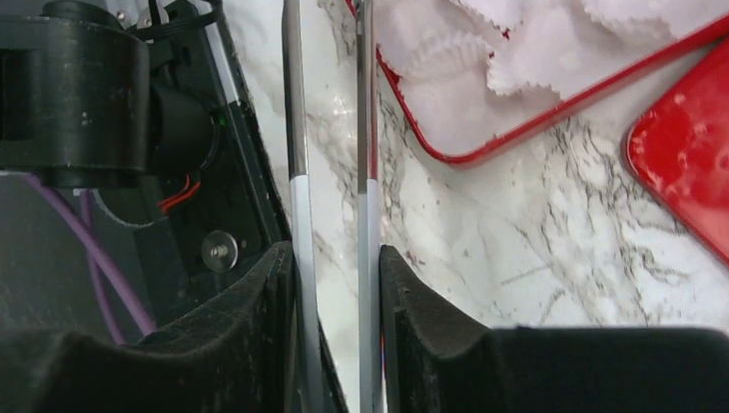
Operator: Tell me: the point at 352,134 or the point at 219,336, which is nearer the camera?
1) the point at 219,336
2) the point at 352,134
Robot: 1) the point at 219,336
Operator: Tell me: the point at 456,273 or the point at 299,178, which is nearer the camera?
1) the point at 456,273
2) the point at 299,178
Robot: 2) the point at 299,178
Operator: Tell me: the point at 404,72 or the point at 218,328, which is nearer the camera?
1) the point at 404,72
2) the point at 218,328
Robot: 2) the point at 218,328
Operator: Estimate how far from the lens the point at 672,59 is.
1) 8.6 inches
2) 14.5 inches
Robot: 1) 8.6 inches
